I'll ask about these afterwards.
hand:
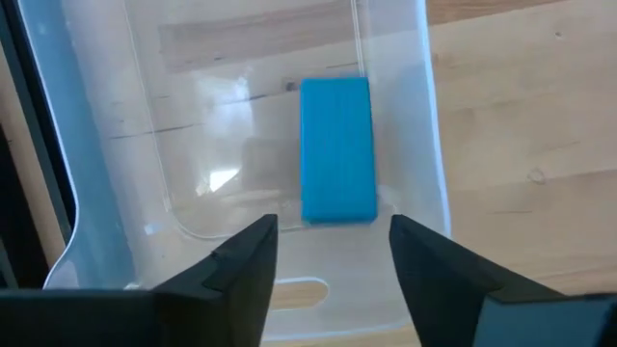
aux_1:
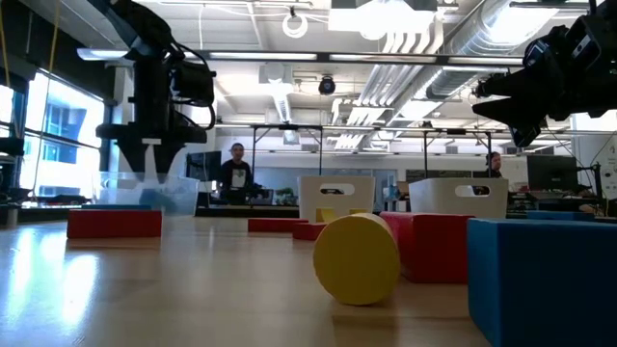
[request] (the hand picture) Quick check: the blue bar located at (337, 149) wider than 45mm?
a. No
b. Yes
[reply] a. No
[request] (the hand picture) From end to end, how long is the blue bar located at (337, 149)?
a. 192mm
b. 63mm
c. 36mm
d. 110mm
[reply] b. 63mm
